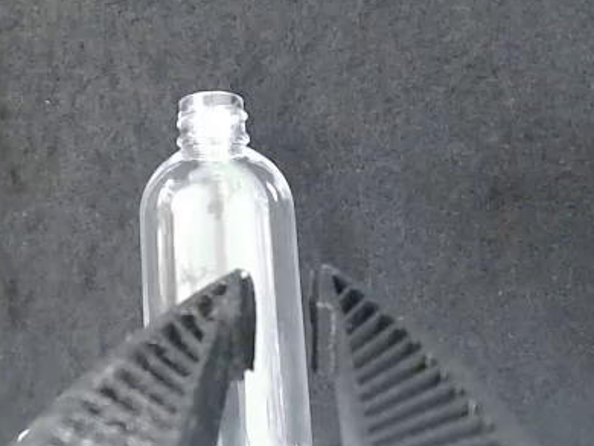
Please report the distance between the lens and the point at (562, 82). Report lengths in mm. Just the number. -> 205
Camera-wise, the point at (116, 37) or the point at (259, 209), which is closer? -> point at (259, 209)
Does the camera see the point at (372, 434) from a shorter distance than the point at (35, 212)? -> Yes
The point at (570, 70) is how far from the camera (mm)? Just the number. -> 205
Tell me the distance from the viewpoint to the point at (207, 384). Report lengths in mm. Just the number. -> 111
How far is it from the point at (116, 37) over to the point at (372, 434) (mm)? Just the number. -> 171
